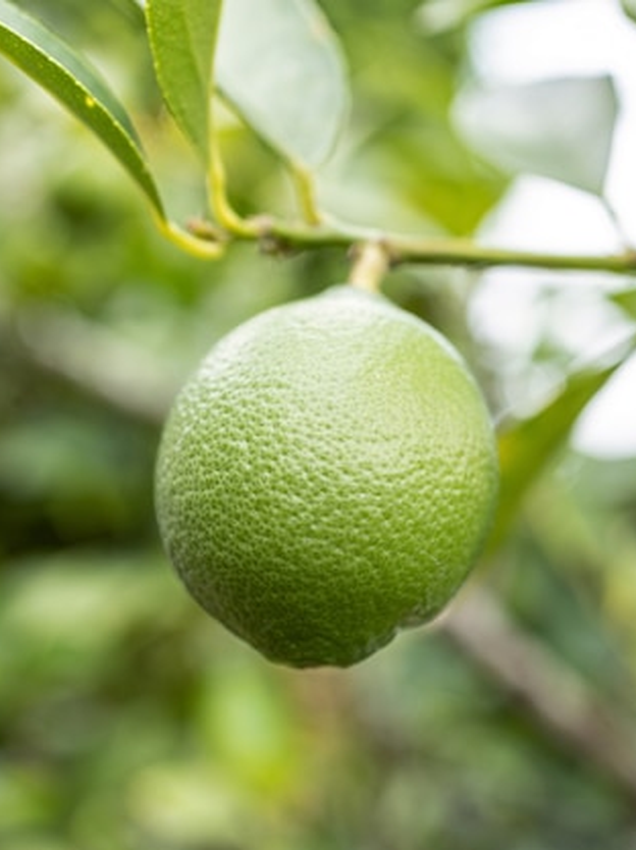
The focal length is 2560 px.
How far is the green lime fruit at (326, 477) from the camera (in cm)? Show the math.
Endpoints: (335, 287), (335, 666)
Actual size ≈ 5.7 cm
Size in pixels = 666 − 287 = 379 px
Depth = focal length × actual size ÷ size in pixels = 2560 × 5.7 ÷ 379 = 38.5 cm
